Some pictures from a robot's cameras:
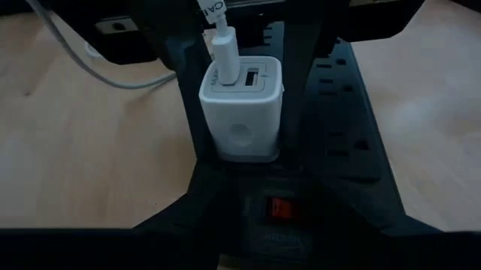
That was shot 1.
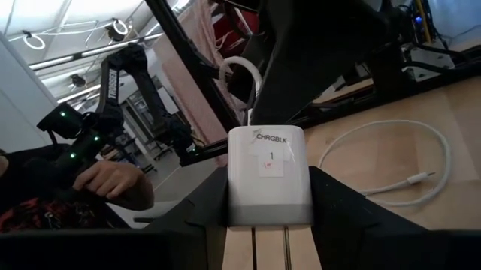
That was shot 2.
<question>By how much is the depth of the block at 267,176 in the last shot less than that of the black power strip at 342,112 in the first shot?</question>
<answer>3.9 centimetres</answer>
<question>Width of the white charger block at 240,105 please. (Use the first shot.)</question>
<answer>2.9 centimetres</answer>
